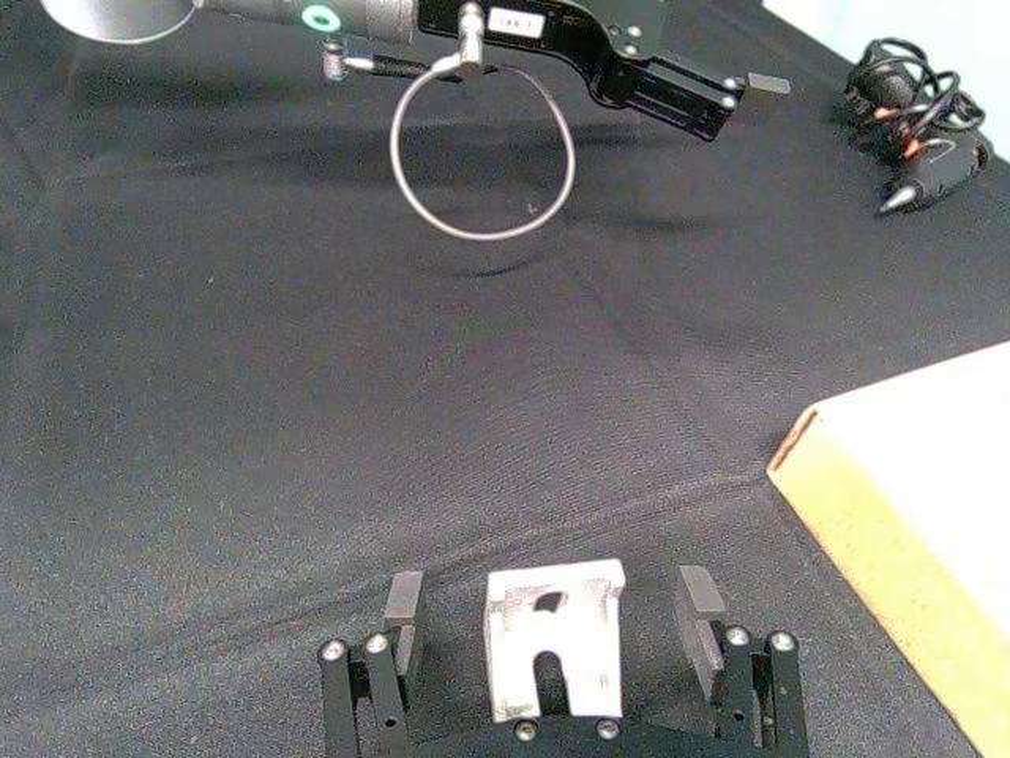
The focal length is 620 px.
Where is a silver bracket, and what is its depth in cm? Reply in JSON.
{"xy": [579, 630], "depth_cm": 17.6}
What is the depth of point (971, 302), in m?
0.321
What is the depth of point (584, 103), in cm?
42.5
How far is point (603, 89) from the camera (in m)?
0.243
